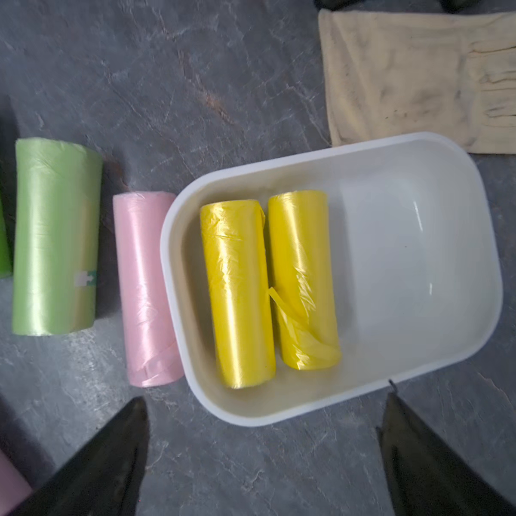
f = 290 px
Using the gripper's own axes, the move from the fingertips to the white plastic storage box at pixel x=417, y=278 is 5.8 inches right, 2.2 inches down and 6.9 inches forward.
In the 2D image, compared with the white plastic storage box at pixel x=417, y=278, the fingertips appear lower.
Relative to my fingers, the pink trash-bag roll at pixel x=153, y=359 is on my left.
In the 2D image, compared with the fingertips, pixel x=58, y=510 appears lower.
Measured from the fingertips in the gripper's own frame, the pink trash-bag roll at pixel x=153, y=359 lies 3.0 inches left, 2.5 inches down and 3.3 inches forward.
